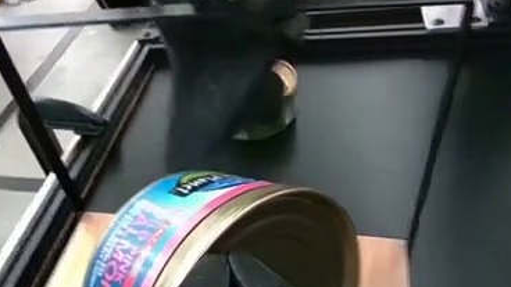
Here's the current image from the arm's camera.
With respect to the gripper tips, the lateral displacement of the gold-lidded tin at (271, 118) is 57 millimetres right.
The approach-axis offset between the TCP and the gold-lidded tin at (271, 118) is 273 millimetres.
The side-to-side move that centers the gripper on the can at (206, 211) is 6 millimetres left.
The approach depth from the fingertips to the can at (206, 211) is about 14 millimetres.
